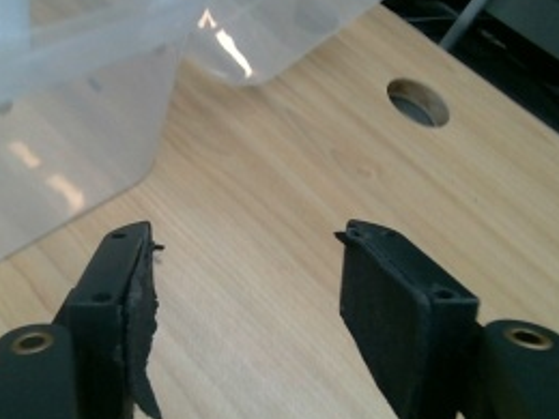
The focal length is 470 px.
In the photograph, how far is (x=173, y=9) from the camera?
0.505 ft

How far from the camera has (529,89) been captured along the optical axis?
1804 mm

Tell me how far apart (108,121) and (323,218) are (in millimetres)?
128

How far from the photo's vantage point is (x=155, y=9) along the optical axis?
0.148 m

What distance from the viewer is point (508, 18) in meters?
1.482

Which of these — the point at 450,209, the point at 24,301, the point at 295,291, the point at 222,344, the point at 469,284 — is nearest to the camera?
the point at 24,301

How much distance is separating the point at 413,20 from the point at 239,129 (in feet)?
5.644

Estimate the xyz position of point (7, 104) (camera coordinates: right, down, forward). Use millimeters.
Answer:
(-83, -33, 134)

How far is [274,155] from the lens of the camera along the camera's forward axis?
274mm

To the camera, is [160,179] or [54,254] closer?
[54,254]

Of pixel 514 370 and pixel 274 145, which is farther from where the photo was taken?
pixel 274 145

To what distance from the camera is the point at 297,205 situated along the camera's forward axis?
257 mm

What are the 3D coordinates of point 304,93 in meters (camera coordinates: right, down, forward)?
(0.015, -0.077, 0.317)

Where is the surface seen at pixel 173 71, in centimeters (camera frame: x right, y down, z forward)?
(-4.3, -5.6, 18.8)

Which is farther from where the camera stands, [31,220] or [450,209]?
[450,209]

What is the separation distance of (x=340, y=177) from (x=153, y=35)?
15.5 cm

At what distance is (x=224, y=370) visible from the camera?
0.623 ft

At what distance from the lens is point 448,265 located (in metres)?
0.273

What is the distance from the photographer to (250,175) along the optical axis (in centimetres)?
25.8

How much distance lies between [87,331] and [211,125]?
8.42 inches

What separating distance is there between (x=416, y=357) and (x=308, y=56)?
297 millimetres

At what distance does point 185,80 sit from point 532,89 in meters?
1.821

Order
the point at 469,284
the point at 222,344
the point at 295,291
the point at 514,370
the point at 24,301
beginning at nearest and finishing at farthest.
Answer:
the point at 514,370 < the point at 24,301 < the point at 222,344 < the point at 295,291 < the point at 469,284
